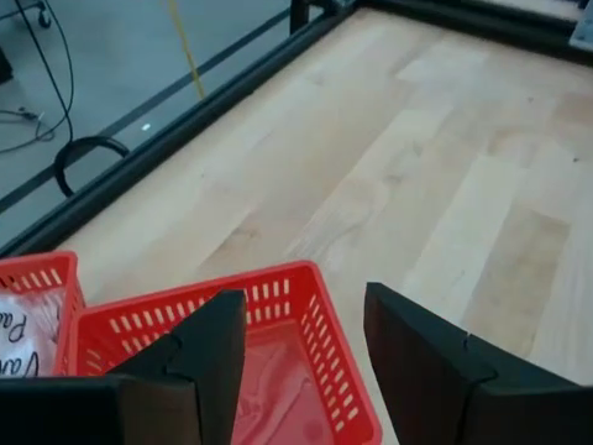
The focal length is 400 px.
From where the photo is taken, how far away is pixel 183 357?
0.208 feet

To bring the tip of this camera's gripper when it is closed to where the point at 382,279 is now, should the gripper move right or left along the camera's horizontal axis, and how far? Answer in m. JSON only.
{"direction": "right", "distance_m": 0.064}

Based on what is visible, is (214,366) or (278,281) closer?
(214,366)

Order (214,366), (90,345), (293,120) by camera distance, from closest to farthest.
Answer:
1. (214,366)
2. (90,345)
3. (293,120)

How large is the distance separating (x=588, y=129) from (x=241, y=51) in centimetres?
202.3

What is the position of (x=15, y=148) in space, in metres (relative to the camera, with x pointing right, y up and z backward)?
(-1.235, 0.324, -1.660)

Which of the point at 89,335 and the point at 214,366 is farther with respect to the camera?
the point at 89,335

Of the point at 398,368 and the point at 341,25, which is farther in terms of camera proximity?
the point at 341,25

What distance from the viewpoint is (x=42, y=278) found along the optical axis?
255mm

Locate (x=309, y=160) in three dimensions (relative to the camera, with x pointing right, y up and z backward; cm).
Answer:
(1.2, 6.2, -40.0)

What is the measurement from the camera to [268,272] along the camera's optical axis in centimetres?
25.1

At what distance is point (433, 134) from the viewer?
1.406 feet

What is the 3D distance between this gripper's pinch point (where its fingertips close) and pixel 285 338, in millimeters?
182

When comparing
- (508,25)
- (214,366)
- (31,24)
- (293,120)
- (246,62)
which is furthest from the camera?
(31,24)

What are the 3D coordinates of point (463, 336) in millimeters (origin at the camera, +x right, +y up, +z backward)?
(31, -21, -76)

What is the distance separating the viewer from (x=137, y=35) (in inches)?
89.80

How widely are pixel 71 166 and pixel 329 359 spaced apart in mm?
1545

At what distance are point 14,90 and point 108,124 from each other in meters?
0.634

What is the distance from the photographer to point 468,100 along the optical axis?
1.534ft

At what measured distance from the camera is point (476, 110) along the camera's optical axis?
1.496ft

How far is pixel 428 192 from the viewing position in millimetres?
376

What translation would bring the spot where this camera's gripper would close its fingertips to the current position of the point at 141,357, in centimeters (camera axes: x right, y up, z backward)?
(-2.7, -0.2, 4.7)

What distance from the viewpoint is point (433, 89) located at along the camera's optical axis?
47.9 cm

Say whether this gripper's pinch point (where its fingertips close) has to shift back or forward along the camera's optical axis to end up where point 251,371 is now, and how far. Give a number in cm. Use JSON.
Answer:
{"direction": "forward", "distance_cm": 15.6}

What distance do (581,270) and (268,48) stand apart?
214.6 cm

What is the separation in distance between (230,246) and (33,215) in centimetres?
144.8

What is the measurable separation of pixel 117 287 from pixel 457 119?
380 millimetres
